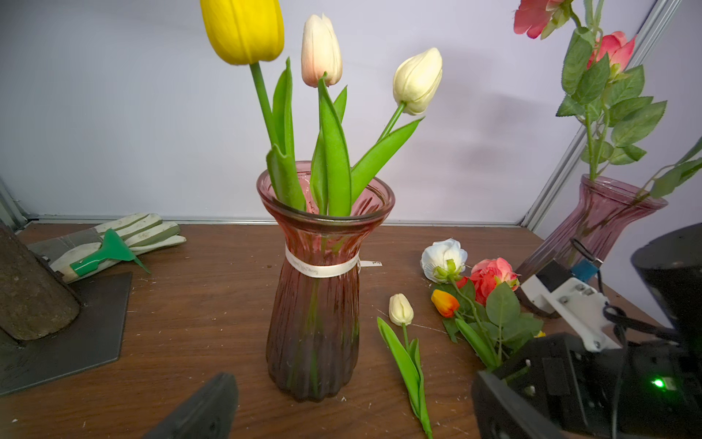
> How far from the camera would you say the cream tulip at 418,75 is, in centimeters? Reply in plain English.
The cream tulip at 418,75 appears at a camera distance of 18.7 cm.
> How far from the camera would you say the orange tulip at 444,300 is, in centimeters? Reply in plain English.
The orange tulip at 444,300 appears at a camera distance of 38.8 cm.
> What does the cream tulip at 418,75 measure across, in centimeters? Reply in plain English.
Width-wise, the cream tulip at 418,75 comes in at 3.4 cm.
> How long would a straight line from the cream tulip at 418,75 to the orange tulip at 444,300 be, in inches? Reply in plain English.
Measured in 3D, the distance from the cream tulip at 418,75 to the orange tulip at 444,300 is 12.0 in.
